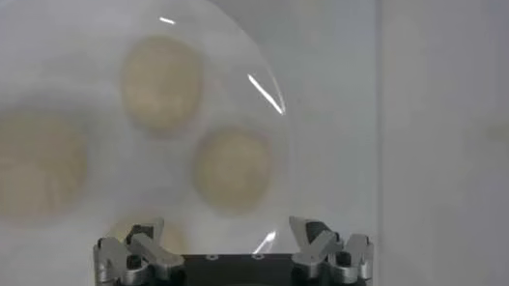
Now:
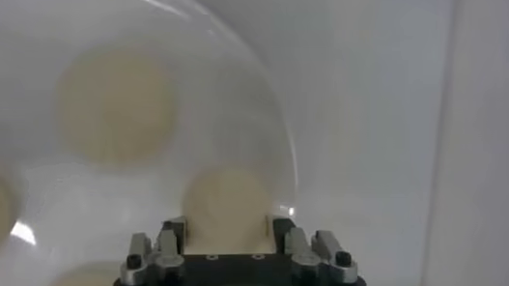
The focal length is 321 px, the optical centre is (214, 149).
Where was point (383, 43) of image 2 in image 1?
[333, 54]
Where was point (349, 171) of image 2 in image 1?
[320, 145]
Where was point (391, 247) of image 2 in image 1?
[355, 205]
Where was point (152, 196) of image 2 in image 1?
[188, 159]
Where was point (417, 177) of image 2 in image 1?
[365, 151]
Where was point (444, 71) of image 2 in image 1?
[373, 75]
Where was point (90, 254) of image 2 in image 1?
[145, 205]
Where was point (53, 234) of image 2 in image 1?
[116, 189]
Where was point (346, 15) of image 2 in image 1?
[307, 33]
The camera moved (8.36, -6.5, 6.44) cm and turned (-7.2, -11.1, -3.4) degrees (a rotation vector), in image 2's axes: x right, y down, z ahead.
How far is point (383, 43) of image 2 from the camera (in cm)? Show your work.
In image 1: (333, 54)
Lens distortion: small
Corrected for the turn = (333, 54) rotated by (7.2, 11.1, 3.4) degrees = (426, 6)
Disparity in x = 426 − 383 = 43 px
Pixels from centre = 426 − 214 = 212 px
Depth = (focal length × move right − pixels from centre × move ahead) / disparity = (321 × 8.36 − 212 × 6.44) / 43 = (2683.56 − 1365.28) / 43 = 1318.28 / 43 = 30.7 cm
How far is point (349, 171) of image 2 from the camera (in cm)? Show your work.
In image 1: (320, 145)
Lens distortion: small
Corrected for the turn = (320, 145) rotated by (7.2, 11.1, 3.4) degrees = (397, 111)
Disparity in y = 111 − 171 = -60 px
Pixels from centre = 111 − 149 = -38 px
Depth = (focal length × move down − pixels from centre × move ahead) / disparity = (321 × (-6.5) − (-38) × 6.44) / (-60) = (-2086.5 − (-244.72)) / (-60) = -1841.78 / (-60) = 30.7 cm
